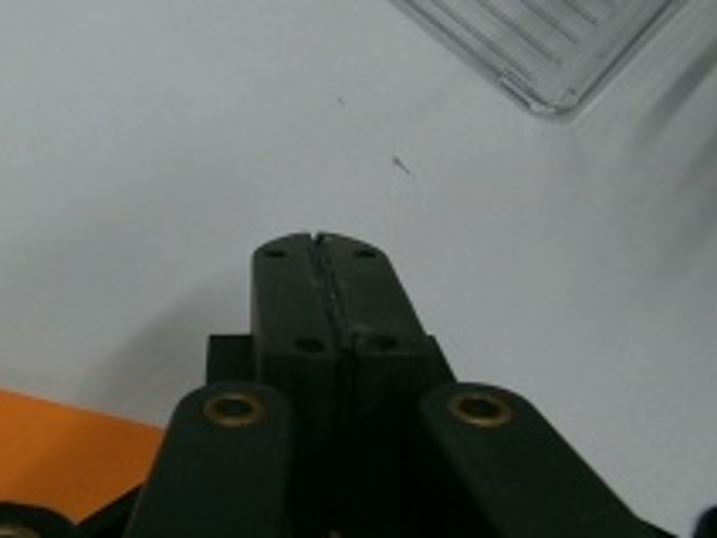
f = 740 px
**the depth at the spot at pixel [306, 130], in centimeters? Roughly is fine.**
15 centimetres

**How do the spot at pixel [607, 248] and the spot at pixel [157, 397] compare, which is closer to the camera?**
the spot at pixel [157, 397]

**Depth reading at the spot at pixel [194, 8], in centimeters? Roughly is fine.**
16 centimetres

**Is it the spot at pixel [478, 11] or the spot at pixel [475, 424] that's farther from the camera?**
the spot at pixel [478, 11]

**please estimate depth for the spot at pixel [664, 394]
(Unit: centimeters) Roughly is fine.**
15 centimetres

**Report the point-to-point distance between the spot at pixel [306, 130] and the spot at pixel [157, 397]. (Unit: centimeters) Roughly is fine.**
6 centimetres

